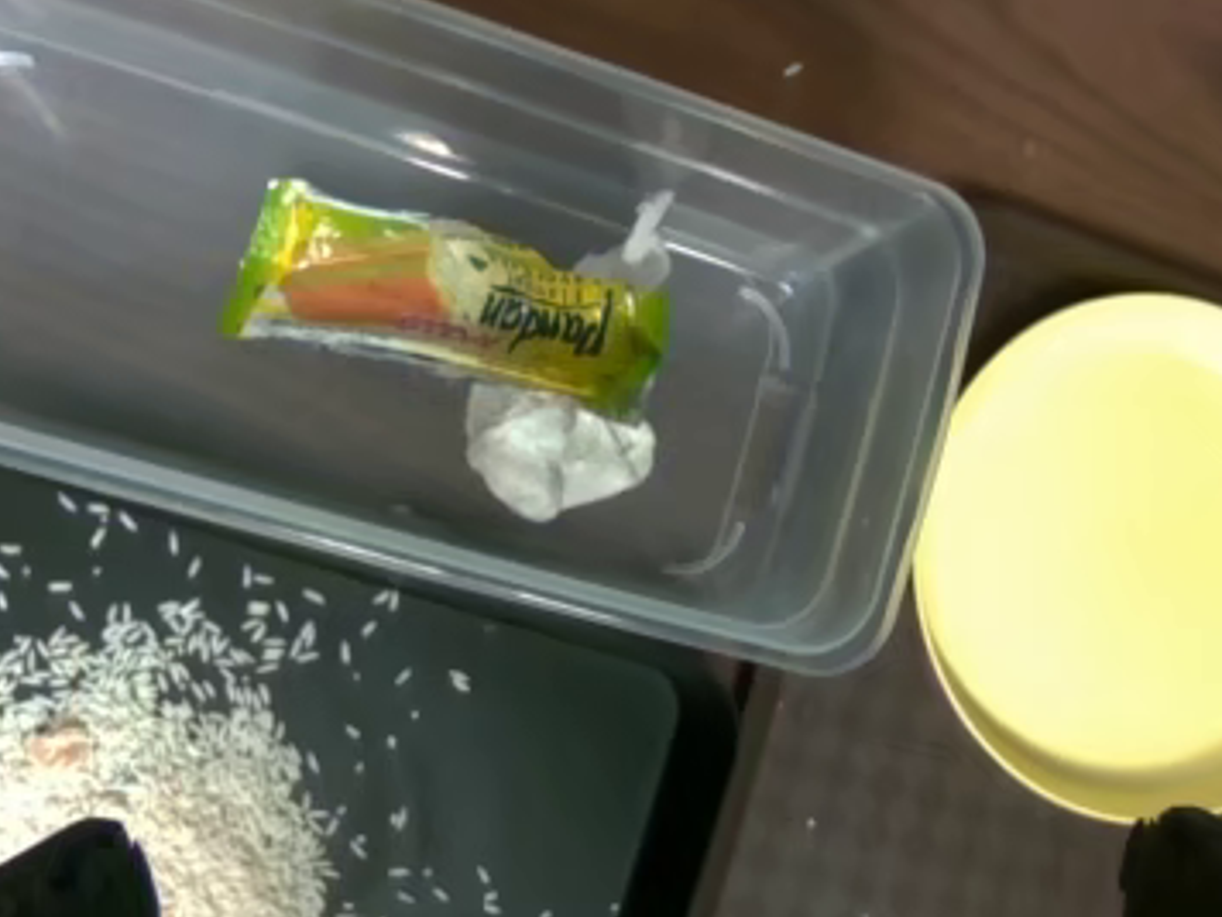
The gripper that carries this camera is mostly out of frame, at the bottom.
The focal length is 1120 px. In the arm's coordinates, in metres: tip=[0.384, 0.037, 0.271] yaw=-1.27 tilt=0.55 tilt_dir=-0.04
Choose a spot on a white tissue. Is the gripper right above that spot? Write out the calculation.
White tissue: pixel (557, 458)
Where the gripper would land: (455, 633)
Offset right in the image: about 0.029 m
Offset up in the image: about 0.056 m
Image right, in the arm's axes = (cos(yaw), sin(yaw)) = (cos(-1.27), sin(-1.27)) = (0.296, -0.955)
Image up, in the arm's axes = (-sin(yaw), cos(yaw)) = (0.955, 0.296)
Move = offset right * image right + offset up * image up = 0.029 * (0.296, -0.955) + 0.056 * (0.955, 0.296) = (0.062, -0.011) m
New position = tip + move = (0.384, 0.037) + (0.062, -0.011) = (0.446, 0.026) m
Distance to move = sqrt(0.062^2 + (-0.011)^2) = 0.063 m
Lined up (within 0.02 m)? 0.063 >= 0.02, so no
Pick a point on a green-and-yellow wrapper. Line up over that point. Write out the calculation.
Green-and-yellow wrapper: pixel (365, 283)
Where the gripper would land: (455, 633)
Offset right in the image: about -0.031 m
Offset up in the image: about 0.107 m
Image right, in the arm's axes = (cos(yaw), sin(yaw)) = (cos(-1.27), sin(-1.27)) = (0.296, -0.955)
Image up, in the arm's axes = (-sin(yaw), cos(yaw)) = (0.955, 0.296)
Move = offset right * image right + offset up * image up = -0.031 * (0.296, -0.955) + 0.107 * (0.955, 0.296) = (0.093, 0.061) m
New position = tip + move = (0.384, 0.037) + (0.093, 0.061) = (0.477, 0.098) m
Distance to move = sqrt(0.093^2 + 0.061^2) = 0.111 m
Lined up to begin with (within 0.02 m)? 0.111 >= 0.02, so no
